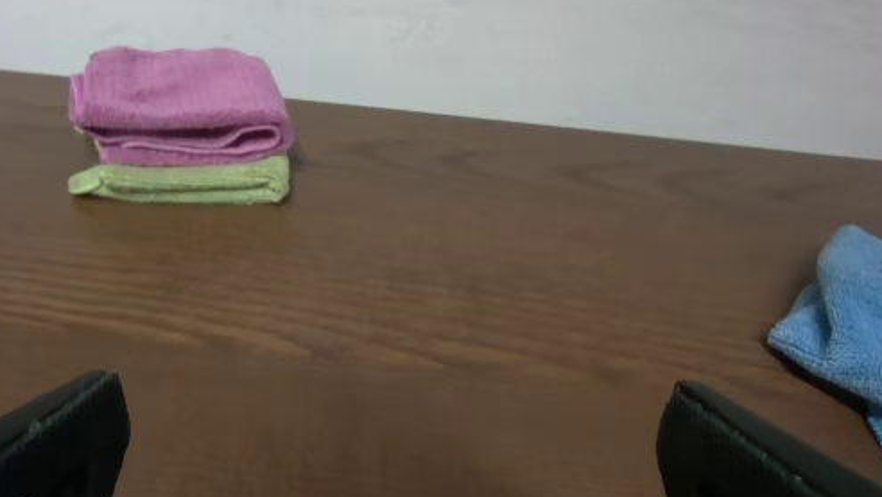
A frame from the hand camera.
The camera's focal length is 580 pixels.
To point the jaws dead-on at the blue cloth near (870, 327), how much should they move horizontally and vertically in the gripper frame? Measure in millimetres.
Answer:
285 to the right, 145 down
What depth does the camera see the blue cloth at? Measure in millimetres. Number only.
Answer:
341
